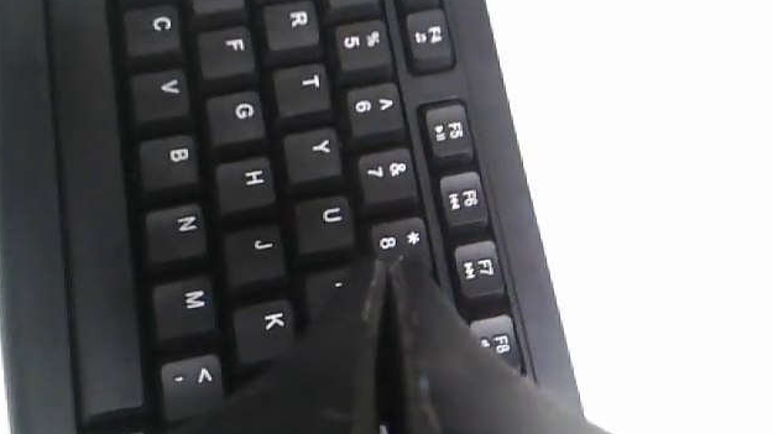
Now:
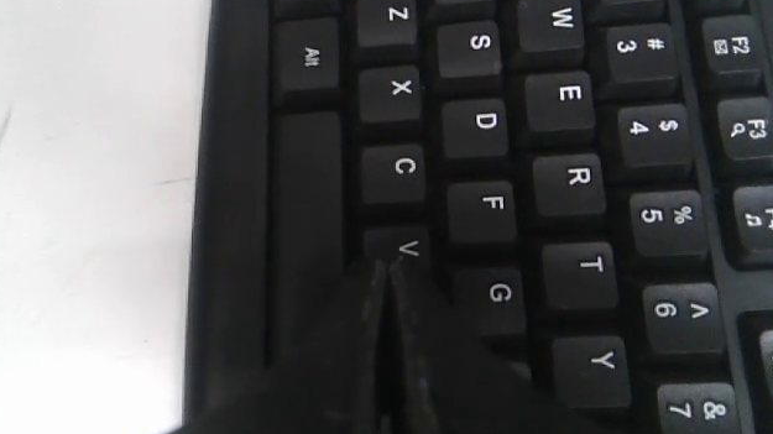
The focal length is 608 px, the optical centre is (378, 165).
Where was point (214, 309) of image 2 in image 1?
[10, 158]
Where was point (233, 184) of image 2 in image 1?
[17, 57]
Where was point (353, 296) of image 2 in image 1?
on the gripper
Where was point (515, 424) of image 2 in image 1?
on the gripper
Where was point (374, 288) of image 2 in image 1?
on the gripper
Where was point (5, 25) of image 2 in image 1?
out of view
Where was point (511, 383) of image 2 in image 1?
on the gripper
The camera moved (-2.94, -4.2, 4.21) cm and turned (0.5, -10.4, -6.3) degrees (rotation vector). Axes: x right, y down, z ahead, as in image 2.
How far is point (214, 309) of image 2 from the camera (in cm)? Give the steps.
Match in image 1: (10, 158)
Lens distortion: small
With the camera's turn undone = (10, 158) rotated by (-0.5, 10.4, 6.3) degrees = (149, 133)
Disparity in y = 133 - 309 = -176 px
Pixels from centre = 133 - 165 = -32 px
Depth = (focal length * move down - pixels from centre * move ahead) / disparity = (608 * (-4.2) - (-32) * 4.21) / (-176) = (-2553.6 - (-134.72)) / (-176) = -2418.88 / (-176) = 13.7 cm
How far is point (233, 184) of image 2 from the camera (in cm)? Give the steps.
Match in image 1: (17, 57)
Lens distortion: small
With the camera's turn undone = (17, 57) rotated by (-0.5, 10.4, 6.3) degrees = (165, 41)
Disparity in y = 41 - 184 = -143 px
Pixels from centre = 41 - 165 = -124 px
Depth = (focal length * move down - pixels from centre * move ahead) / disparity = (608 * (-4.2) - (-124) * 4.21) / (-143) = (-2553.6 - (-522.04)) / (-143) = -2031.56 / (-143) = 14.2 cm
